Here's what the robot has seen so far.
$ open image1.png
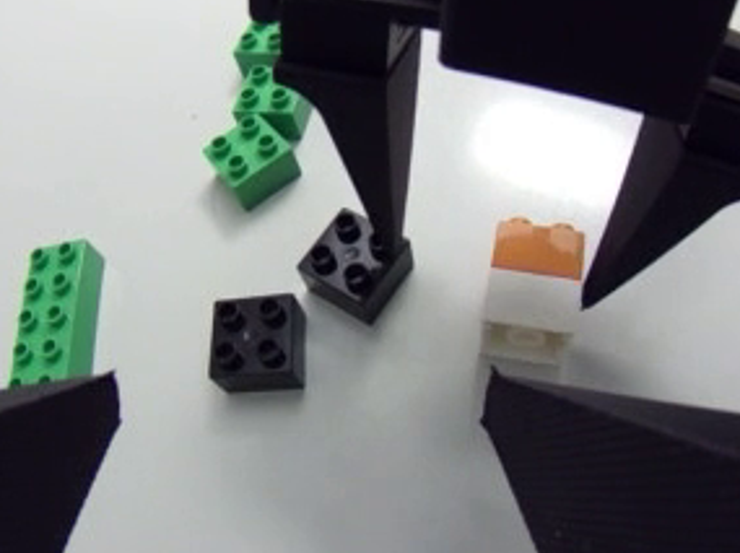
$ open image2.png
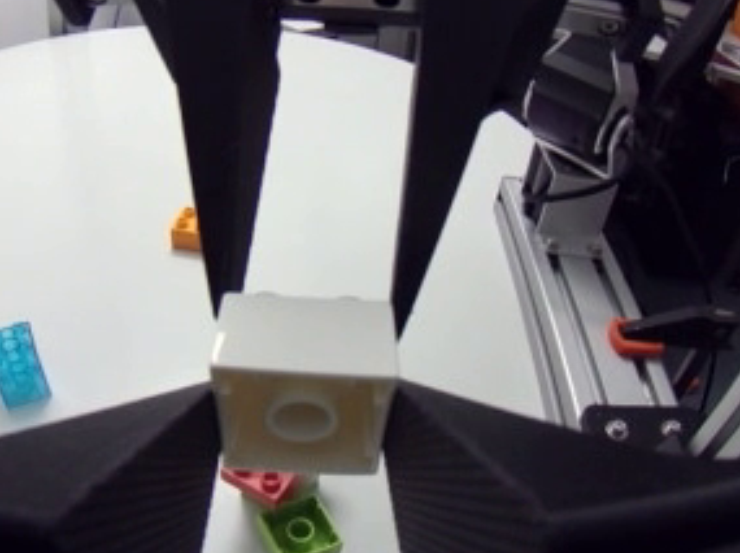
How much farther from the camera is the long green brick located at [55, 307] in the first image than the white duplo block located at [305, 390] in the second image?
14.1 cm
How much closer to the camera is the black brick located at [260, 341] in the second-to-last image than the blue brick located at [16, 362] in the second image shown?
10.8 cm
